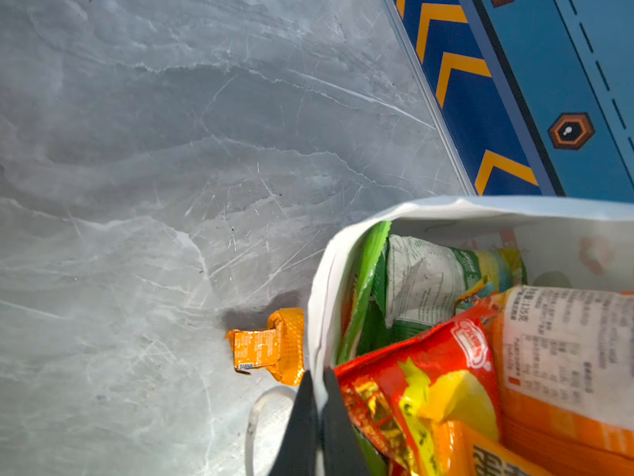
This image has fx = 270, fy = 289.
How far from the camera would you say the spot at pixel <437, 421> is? Maybe 9.7cm.
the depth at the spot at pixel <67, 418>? Roughly 22.2cm.
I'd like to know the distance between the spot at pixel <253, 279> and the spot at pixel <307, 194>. They're about 11.0cm apart.
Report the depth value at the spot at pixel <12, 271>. Its depth is about 22.2cm.
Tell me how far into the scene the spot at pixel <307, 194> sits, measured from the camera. Roughly 31.8cm from the viewpoint.
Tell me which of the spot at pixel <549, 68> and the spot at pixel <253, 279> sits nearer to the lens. The spot at pixel <253, 279> is closest.
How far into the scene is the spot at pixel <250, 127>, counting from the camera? About 30.4cm.
